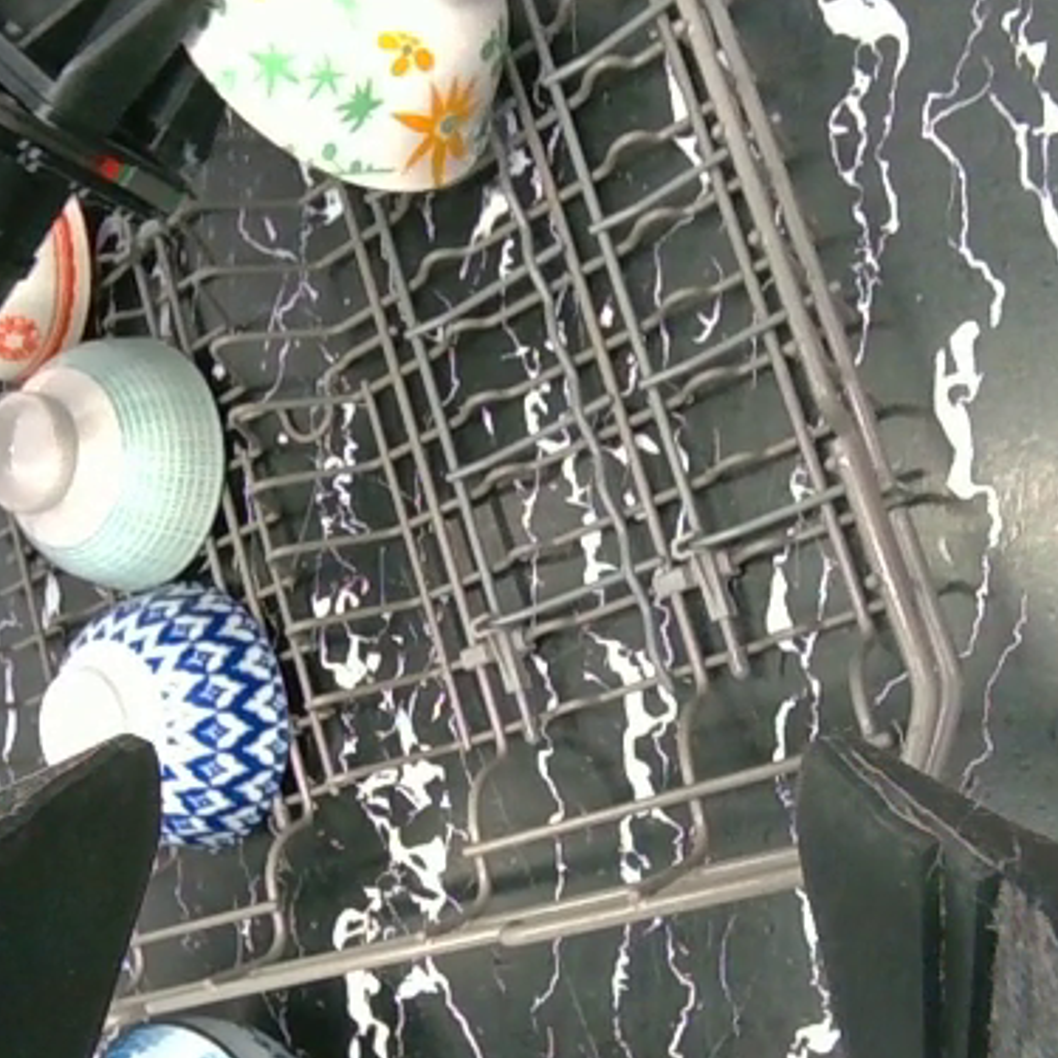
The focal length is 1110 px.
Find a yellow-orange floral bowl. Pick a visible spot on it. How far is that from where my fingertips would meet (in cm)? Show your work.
Where the fingertips would meet: pixel (477, 753), depth ≈ 14.9 cm
Yellow-orange floral bowl: pixel (356, 52), depth ≈ 32.4 cm
Forward = object depth - fingertip depth = 32.4 - 14.9 = 17.5 cm
Right of the fingertips ≈ -4.5 cm
Down from the fingertips ≈ -18.6 cm
Straight-line distance = √(forward² + right² + down²) = √(17.5² + (-4.5)² + (-18.6)²) = 25.9 cm
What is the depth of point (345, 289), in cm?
44.9
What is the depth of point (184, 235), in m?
0.492
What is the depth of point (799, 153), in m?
0.355
